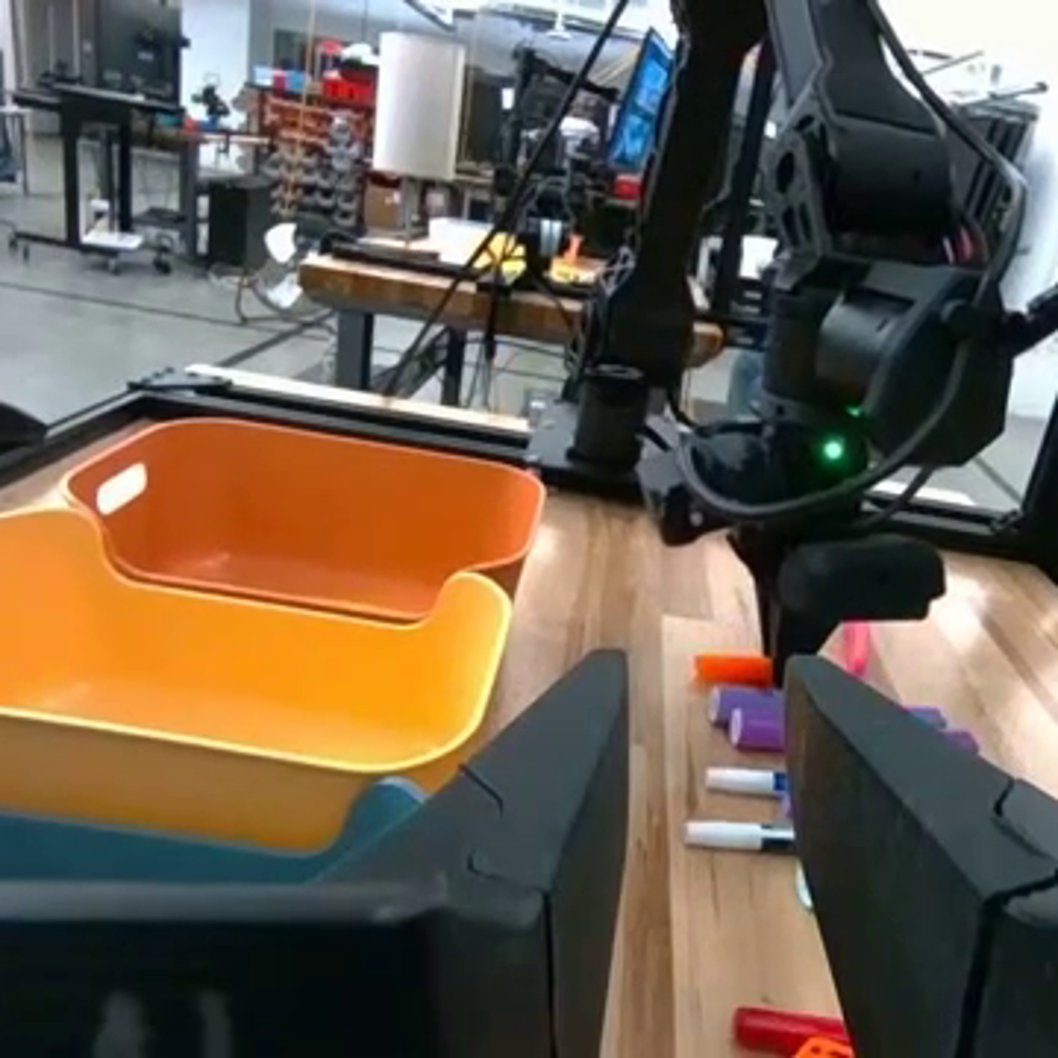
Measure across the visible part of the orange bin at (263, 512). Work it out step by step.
Real size ≈ 23.2 cm
Edge pixels: (65, 482), (527, 553)
Apparent size = √((527 − 65)² + (553 − 482)²) = 467 px
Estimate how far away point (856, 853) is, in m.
0.081
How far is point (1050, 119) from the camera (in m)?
4.082
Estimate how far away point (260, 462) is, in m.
0.553
